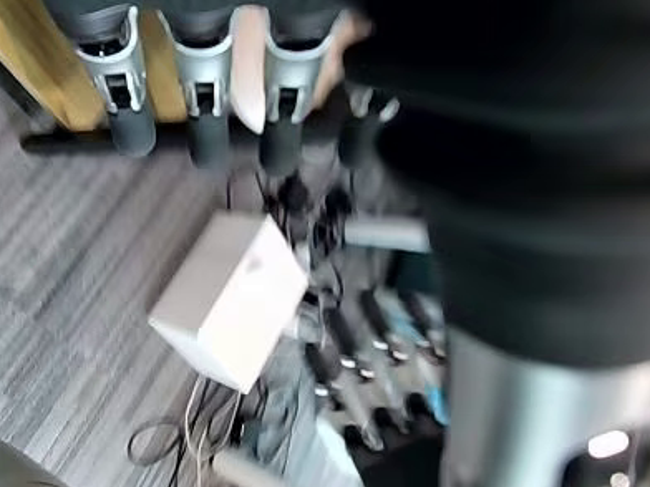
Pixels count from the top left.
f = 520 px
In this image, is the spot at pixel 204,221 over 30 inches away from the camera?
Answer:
yes
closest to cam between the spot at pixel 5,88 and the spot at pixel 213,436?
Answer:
spot at pixel 5,88
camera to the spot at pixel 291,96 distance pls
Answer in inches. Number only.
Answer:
7.0
